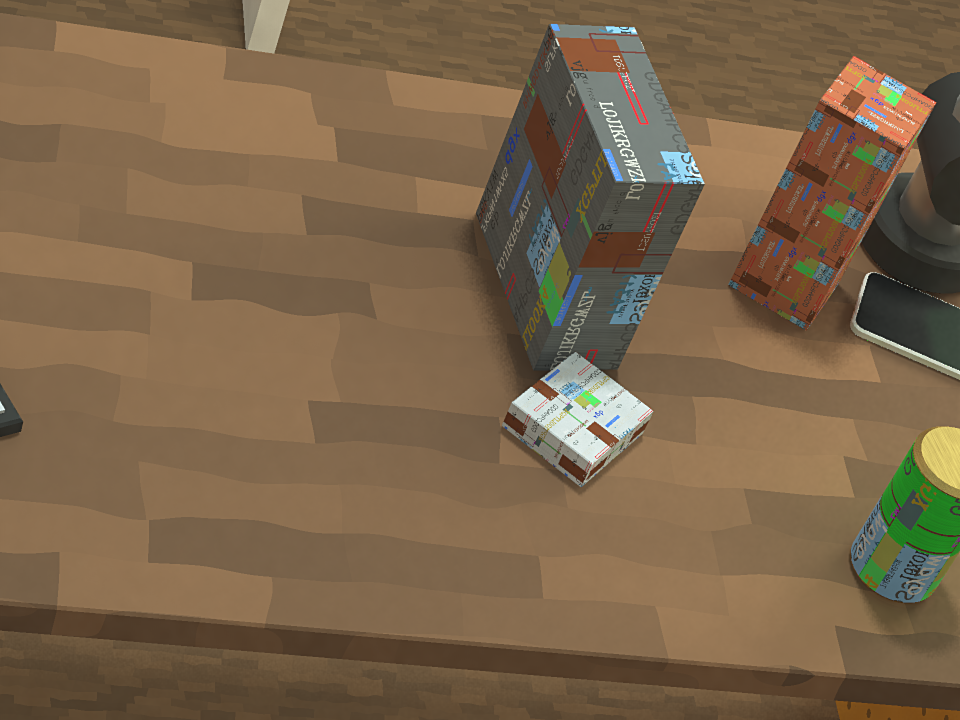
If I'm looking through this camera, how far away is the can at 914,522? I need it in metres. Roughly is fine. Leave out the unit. 1.8
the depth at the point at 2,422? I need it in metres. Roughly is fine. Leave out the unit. 1.7
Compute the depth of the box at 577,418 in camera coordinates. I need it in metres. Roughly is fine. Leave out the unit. 1.8
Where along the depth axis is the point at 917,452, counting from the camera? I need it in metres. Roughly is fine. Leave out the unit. 1.7
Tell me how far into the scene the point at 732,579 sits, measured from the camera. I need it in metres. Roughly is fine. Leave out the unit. 1.8
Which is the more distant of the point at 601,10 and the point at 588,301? point at 601,10
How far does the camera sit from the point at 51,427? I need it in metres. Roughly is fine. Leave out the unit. 1.7
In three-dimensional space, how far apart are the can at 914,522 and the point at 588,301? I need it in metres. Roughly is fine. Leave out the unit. 0.3
